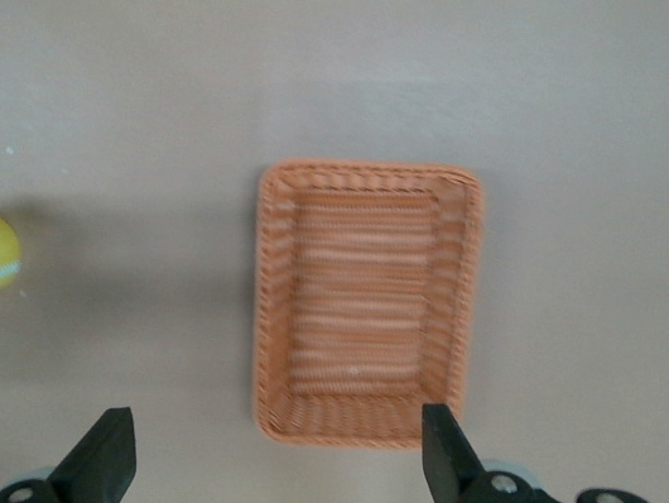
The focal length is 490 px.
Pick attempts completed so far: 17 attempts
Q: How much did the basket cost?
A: The photo doesn't show what the basket cost, so I can't tell.
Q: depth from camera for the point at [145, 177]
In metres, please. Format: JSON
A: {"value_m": 0.570}
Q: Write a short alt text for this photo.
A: Woven basket on a pale surface, seen from above
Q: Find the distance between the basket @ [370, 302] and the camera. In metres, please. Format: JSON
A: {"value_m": 0.613}
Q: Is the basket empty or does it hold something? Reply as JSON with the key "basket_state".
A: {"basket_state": "empty"}
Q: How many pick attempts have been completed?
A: 17 attempts
